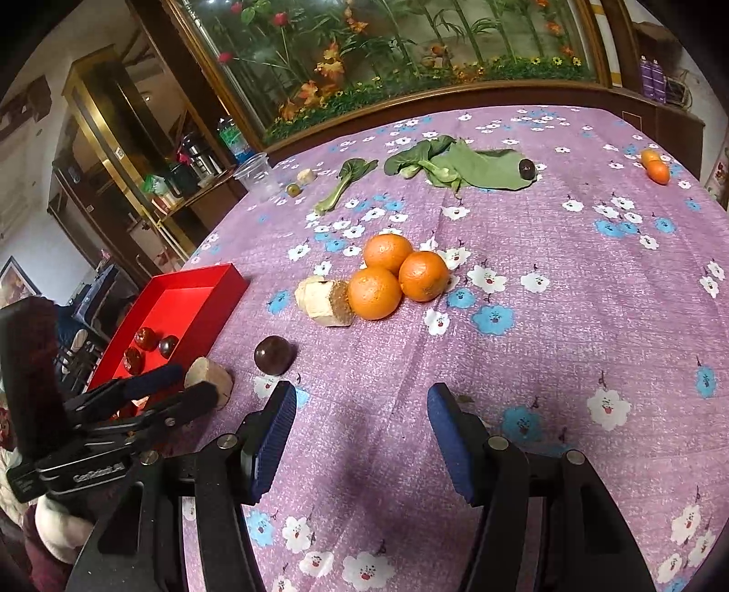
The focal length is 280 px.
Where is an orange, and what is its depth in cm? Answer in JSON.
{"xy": [423, 272], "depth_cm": 16.8}
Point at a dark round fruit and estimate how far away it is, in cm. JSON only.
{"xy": [527, 171], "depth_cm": 22.4}
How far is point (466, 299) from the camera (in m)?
0.170
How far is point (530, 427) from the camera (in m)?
0.109
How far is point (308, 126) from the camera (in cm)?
114.9
